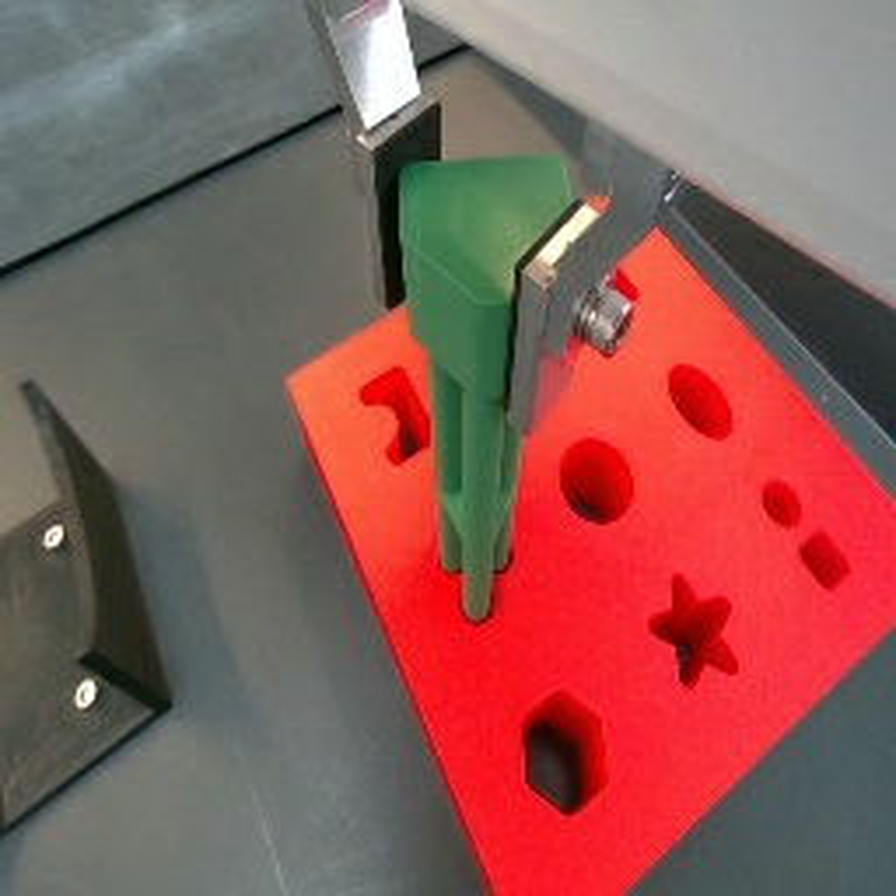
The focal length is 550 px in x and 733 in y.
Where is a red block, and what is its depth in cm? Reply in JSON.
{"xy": [698, 558], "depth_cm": 24.3}
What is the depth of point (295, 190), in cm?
42.1
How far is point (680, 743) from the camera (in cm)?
21.2
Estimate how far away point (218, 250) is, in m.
0.397
